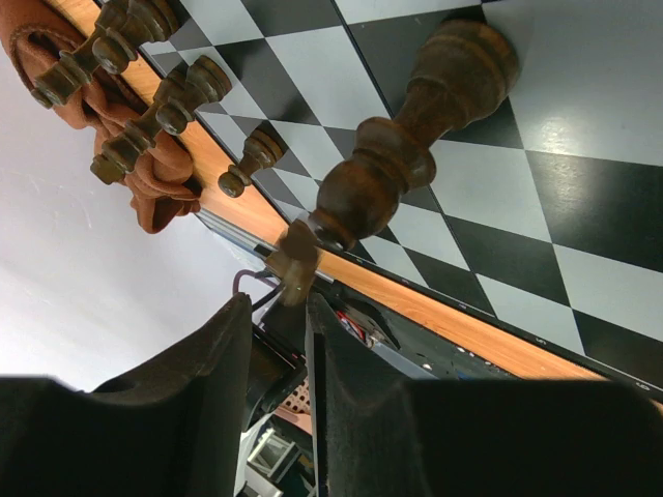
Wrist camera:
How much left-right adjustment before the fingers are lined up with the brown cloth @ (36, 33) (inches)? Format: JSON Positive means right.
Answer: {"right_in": -6.5}
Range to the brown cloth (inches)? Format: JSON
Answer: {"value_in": 11.4}
